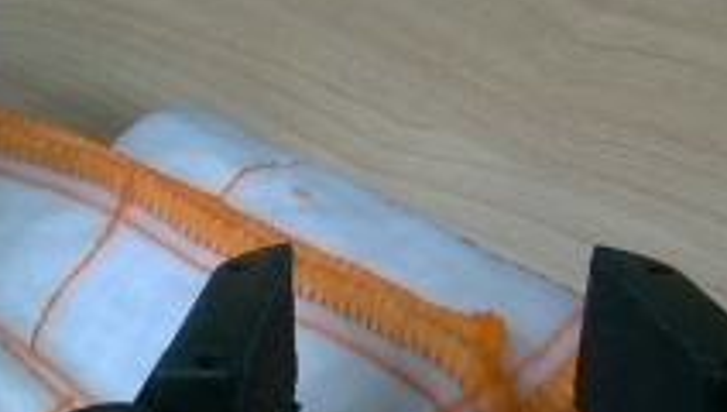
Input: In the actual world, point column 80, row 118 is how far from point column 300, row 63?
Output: 7.8 centimetres or so.
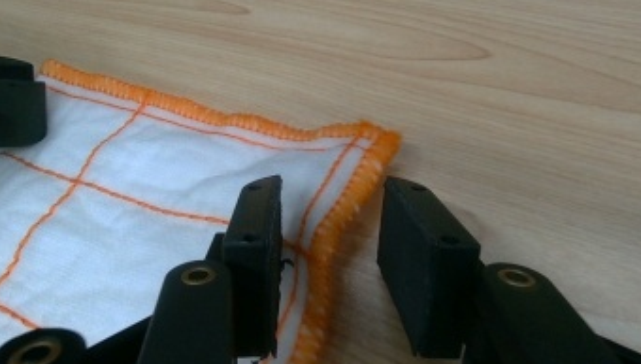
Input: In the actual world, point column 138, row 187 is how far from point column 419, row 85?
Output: 9.8 centimetres or so.
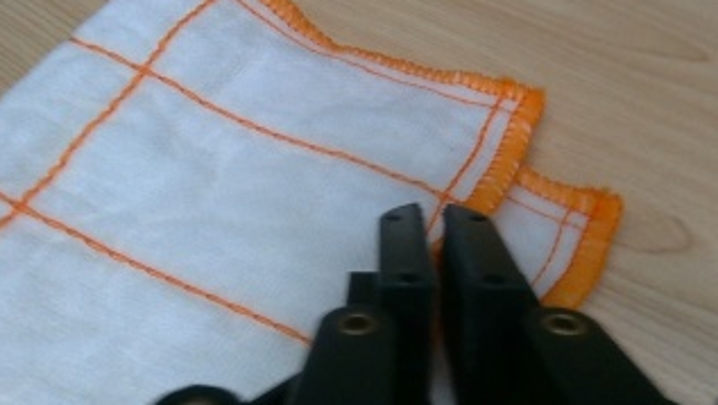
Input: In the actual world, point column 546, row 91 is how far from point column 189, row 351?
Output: 11.8 centimetres or so.
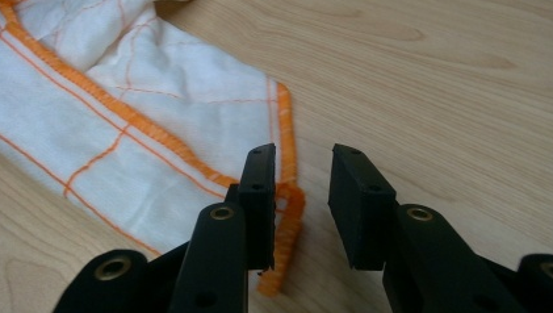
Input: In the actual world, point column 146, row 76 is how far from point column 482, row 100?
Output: 17.7 centimetres or so.
